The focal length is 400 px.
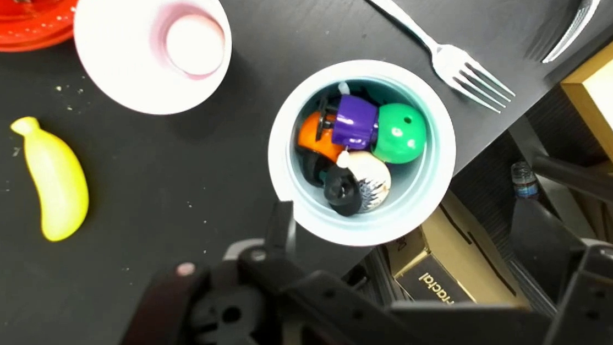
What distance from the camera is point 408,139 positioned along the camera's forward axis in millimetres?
213

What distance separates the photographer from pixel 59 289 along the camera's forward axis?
352 mm

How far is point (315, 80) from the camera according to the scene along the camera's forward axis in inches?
7.95

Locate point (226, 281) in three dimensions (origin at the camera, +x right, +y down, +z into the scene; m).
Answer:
(-0.022, 0.030, 0.113)

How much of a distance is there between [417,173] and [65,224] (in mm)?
265

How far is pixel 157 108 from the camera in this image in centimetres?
22.6

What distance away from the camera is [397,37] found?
309mm

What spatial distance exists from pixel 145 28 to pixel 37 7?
0.088m

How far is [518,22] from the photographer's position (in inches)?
12.06

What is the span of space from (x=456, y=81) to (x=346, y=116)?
0.145 m

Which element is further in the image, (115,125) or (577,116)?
(577,116)

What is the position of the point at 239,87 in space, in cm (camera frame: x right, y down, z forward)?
(-5.2, -6.7, 31.7)

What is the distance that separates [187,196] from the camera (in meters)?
0.335

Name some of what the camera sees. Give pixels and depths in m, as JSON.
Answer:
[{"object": "yellow banana", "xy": [56, 179], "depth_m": 0.305}]

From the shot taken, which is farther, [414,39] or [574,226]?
[574,226]

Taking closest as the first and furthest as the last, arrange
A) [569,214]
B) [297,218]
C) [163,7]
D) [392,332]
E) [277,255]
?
[392,332], [277,255], [297,218], [163,7], [569,214]

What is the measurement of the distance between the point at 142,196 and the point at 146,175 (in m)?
0.017

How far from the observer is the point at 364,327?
0.080 metres
